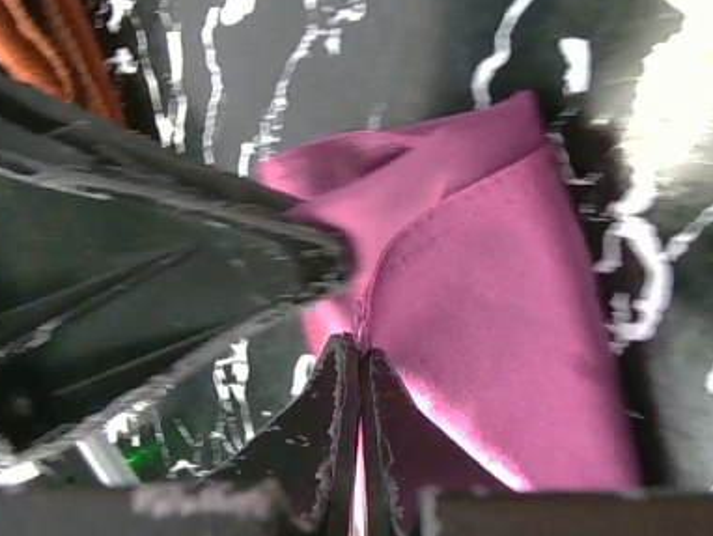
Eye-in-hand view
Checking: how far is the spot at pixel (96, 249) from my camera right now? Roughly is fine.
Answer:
The camera is 6 inches from the spot at pixel (96, 249).
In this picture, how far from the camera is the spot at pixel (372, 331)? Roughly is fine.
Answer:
The camera is 6 inches from the spot at pixel (372, 331).
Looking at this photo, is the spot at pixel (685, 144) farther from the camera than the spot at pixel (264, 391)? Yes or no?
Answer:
No.
